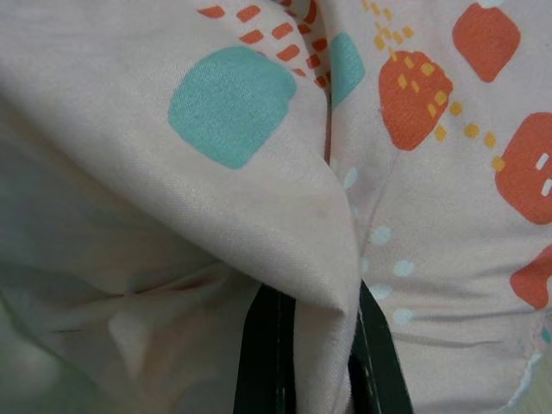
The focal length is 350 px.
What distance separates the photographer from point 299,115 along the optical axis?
0.284 ft

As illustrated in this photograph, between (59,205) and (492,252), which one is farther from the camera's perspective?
(492,252)

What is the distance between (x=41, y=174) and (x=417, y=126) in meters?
0.098

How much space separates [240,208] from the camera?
64 mm

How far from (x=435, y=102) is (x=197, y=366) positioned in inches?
4.05

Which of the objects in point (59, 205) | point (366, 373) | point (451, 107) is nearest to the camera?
point (366, 373)

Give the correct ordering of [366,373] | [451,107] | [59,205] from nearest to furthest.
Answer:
[366,373] < [59,205] < [451,107]

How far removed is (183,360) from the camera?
9.8cm

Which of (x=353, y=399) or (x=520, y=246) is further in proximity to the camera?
(x=520, y=246)

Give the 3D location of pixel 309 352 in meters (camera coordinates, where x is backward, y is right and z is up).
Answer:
(-0.065, 0.005, -0.027)

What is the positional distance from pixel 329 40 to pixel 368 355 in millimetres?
78

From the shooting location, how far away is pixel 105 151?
62 millimetres

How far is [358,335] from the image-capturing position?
0.069 m

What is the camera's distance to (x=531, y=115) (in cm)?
12.1

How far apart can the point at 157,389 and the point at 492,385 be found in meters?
0.106

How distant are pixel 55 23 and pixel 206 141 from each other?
0.122 feet

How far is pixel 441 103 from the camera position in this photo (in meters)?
0.107

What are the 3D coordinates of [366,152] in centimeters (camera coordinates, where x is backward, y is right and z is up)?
(-9.7, 2.4, 1.5)

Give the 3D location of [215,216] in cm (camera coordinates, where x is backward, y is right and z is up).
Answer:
(-6.2, -1.1, -0.2)

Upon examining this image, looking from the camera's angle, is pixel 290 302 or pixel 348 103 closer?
pixel 290 302

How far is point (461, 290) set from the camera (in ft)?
0.359

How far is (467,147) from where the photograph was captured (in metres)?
0.109
